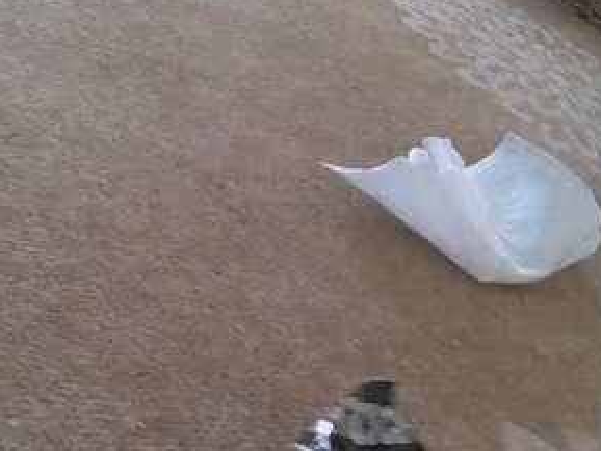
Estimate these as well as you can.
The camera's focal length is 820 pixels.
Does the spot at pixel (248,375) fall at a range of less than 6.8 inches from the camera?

No

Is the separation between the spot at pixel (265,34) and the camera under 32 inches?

Yes

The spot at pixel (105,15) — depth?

20.0 inches

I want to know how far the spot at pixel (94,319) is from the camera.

12.0 inches

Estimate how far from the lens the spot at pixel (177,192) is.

15.7 inches

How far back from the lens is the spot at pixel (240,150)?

18.2 inches

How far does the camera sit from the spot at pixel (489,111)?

28.8 inches

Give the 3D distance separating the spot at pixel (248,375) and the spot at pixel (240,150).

6.8 inches

